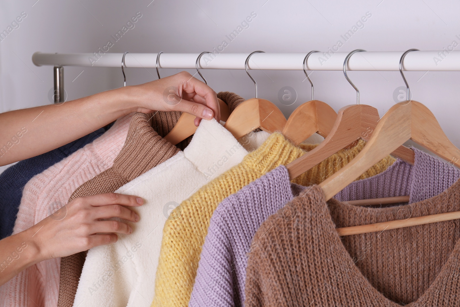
* **the hanger hook at pixel (x=347, y=76) physical width (inches):** 1.8
* **the hanger hook at pixel (x=347, y=76) major axis length (inches):** 3.0
